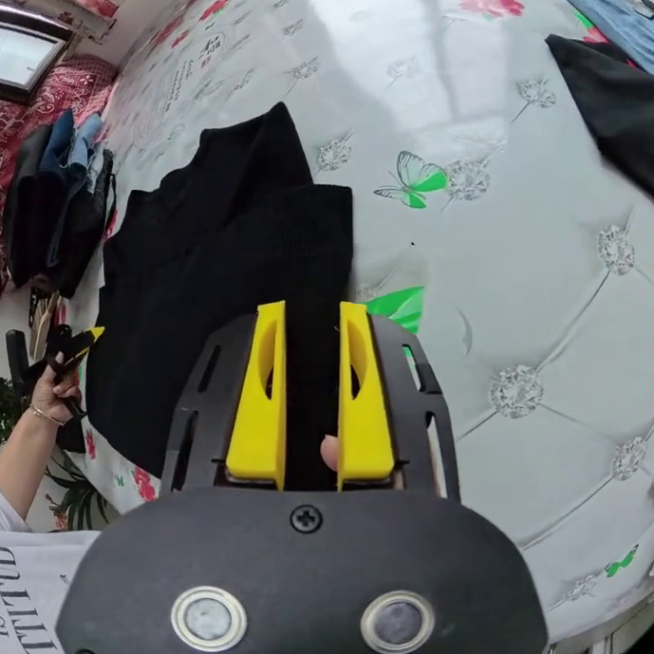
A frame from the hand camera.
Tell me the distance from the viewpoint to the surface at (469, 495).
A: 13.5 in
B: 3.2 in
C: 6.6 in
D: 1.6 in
C
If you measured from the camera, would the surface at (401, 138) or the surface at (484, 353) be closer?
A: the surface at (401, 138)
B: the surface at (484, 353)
B
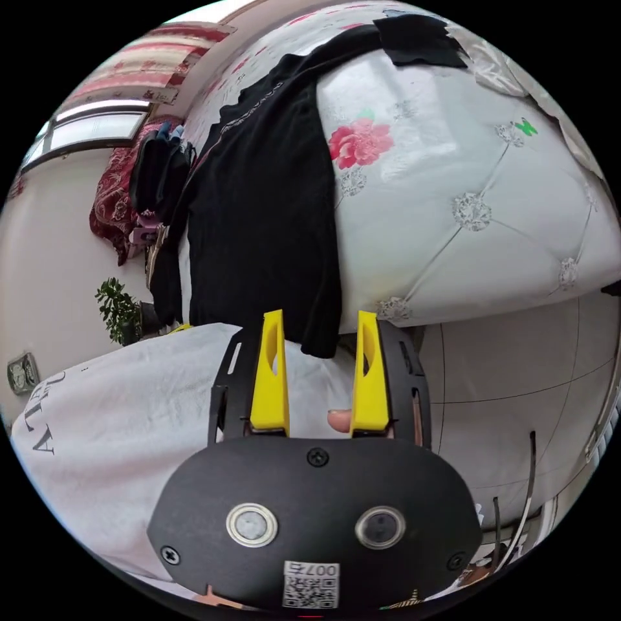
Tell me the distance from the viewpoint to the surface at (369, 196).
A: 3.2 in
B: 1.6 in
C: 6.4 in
C
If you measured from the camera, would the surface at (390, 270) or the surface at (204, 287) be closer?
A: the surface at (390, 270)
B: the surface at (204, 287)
A
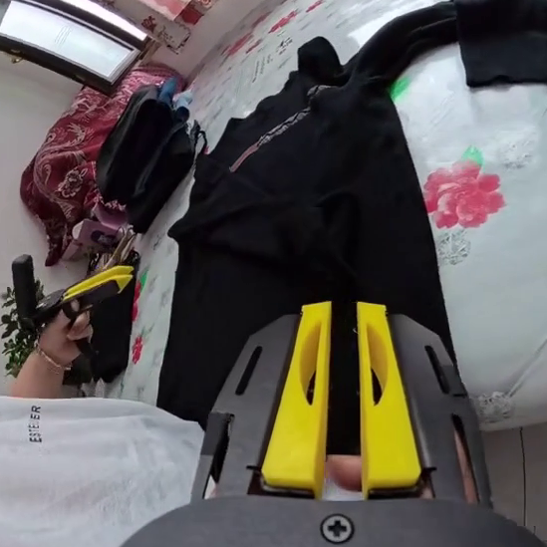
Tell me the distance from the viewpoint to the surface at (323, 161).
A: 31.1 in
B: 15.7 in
B
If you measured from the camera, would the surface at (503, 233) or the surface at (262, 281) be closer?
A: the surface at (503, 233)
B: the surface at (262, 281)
A
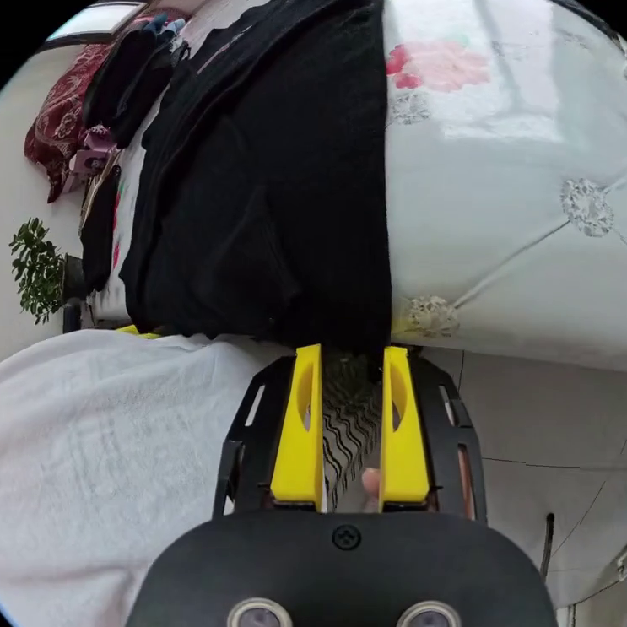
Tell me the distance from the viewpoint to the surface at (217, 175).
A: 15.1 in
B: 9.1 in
B
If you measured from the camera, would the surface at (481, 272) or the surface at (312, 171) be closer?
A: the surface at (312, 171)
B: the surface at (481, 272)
B
